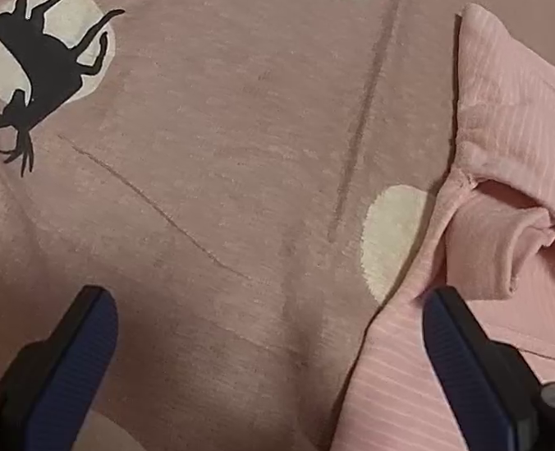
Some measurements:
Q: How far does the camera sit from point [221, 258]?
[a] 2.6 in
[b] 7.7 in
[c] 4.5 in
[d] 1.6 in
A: b
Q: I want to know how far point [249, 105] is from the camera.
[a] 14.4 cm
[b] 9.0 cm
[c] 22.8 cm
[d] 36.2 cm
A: c
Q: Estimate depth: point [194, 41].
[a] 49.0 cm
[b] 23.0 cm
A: b
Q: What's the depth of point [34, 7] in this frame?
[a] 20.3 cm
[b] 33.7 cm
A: a
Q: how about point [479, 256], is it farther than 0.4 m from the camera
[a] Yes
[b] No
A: b
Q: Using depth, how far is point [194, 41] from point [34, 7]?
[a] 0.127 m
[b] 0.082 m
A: b
